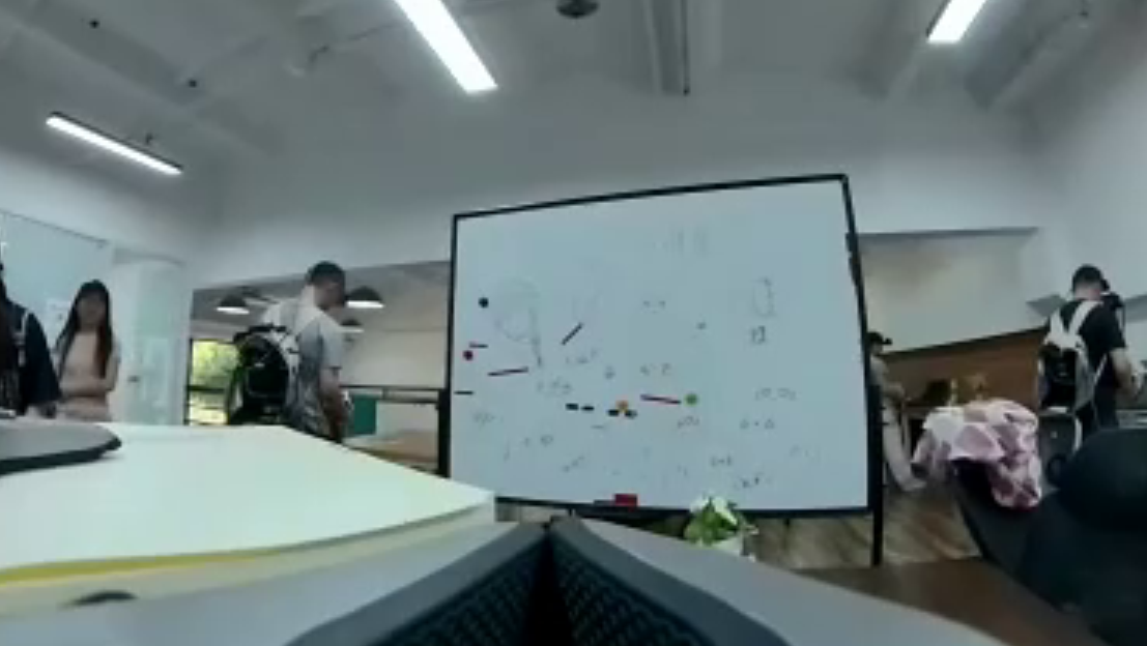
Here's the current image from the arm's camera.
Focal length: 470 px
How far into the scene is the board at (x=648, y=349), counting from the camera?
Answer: about 1.280 metres
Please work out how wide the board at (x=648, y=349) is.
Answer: about 1.208 metres
